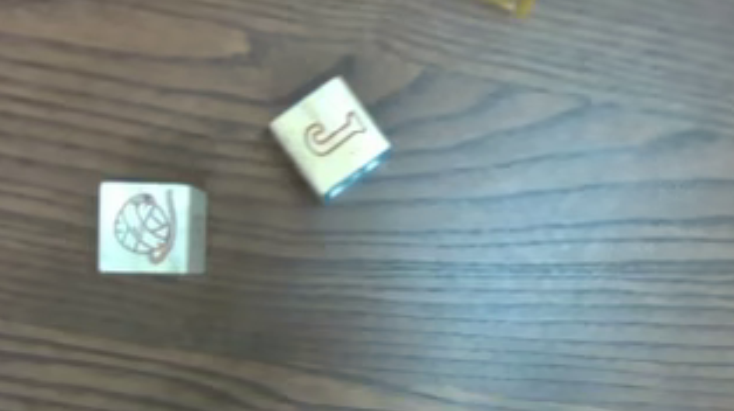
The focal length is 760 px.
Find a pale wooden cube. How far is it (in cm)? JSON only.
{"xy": [330, 136], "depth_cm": 25.8}
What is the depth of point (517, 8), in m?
0.29
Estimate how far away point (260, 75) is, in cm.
28.4
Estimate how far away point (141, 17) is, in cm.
27.9
